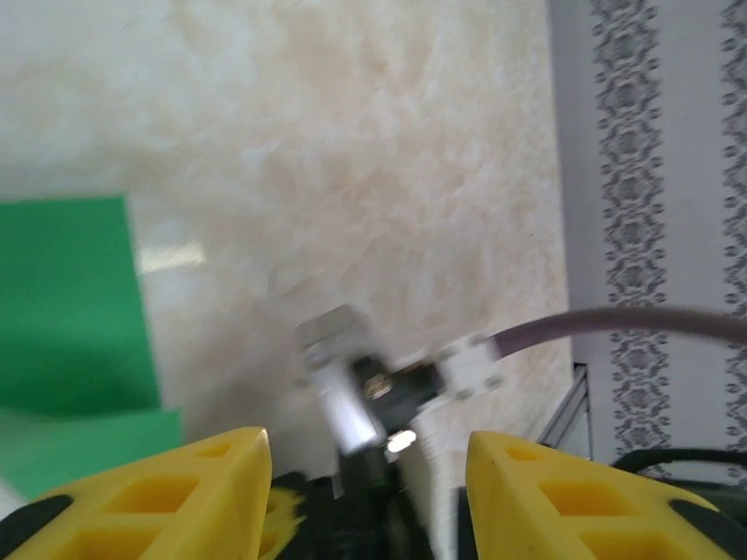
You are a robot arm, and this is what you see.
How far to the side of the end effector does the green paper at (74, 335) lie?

left by 3.7 in

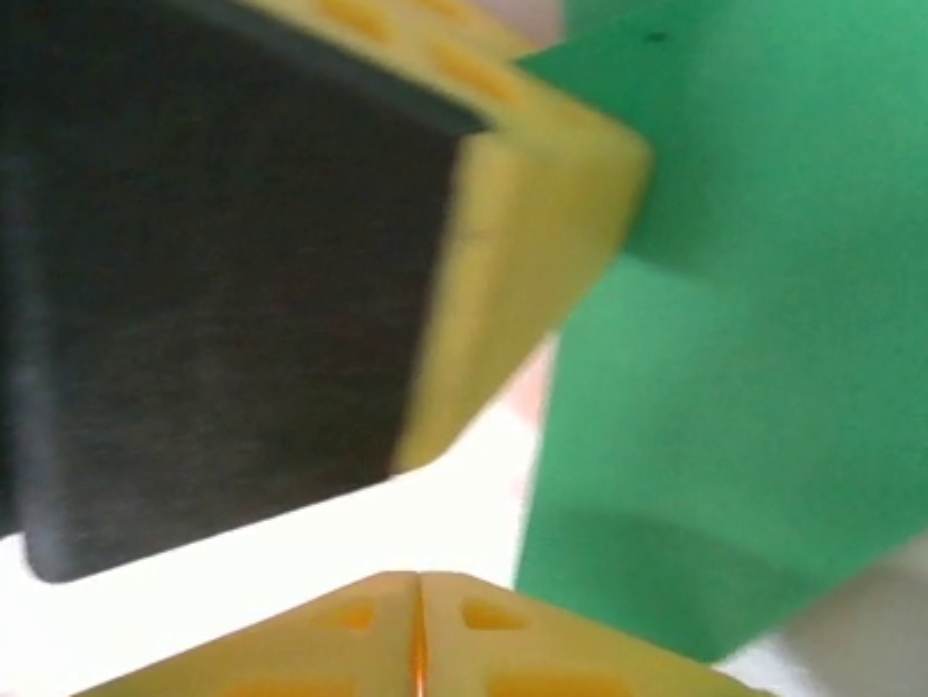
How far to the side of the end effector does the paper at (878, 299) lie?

right by 1.7 in

